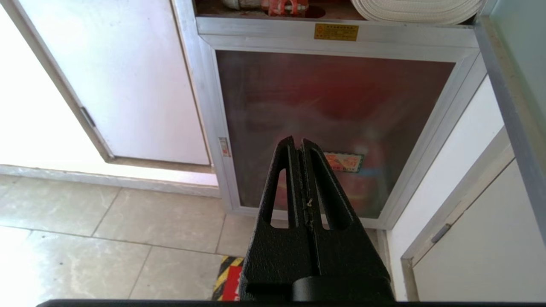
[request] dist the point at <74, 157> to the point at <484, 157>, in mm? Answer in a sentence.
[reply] The distance separating the point at <74, 157> and the point at <484, 157> is roughly 1672 millimetres.
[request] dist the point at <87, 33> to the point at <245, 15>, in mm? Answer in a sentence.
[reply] The distance separating the point at <87, 33> and the point at <245, 15> is roughly 628 millimetres.
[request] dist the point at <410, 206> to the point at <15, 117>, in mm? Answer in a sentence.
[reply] The distance separating the point at <410, 206> and the point at <15, 117> is roughly 1695 millimetres.
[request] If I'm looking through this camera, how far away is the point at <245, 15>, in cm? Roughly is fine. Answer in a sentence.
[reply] The range from the camera to the point at <245, 15> is 65 centimetres.
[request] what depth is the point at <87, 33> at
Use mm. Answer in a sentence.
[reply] The point at <87, 33> appears at a camera distance of 923 millimetres.
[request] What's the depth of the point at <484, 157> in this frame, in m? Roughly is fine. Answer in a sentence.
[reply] The distance from the camera to the point at <484, 157> is 0.63 metres.
